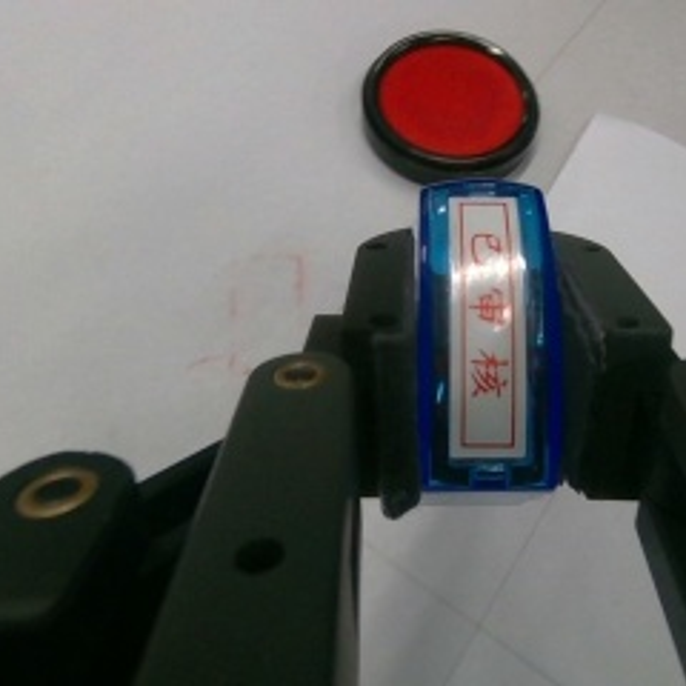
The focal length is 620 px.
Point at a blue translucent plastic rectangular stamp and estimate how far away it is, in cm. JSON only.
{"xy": [487, 264], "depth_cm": 10.2}
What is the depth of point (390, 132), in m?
0.228
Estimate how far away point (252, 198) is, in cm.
22.5
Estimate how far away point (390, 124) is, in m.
0.229
